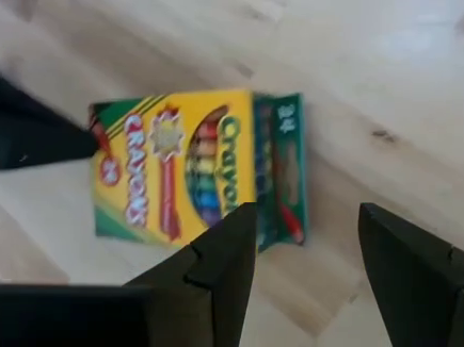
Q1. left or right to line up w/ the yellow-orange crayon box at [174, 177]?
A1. left

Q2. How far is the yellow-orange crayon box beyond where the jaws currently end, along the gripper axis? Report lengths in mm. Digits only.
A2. 52

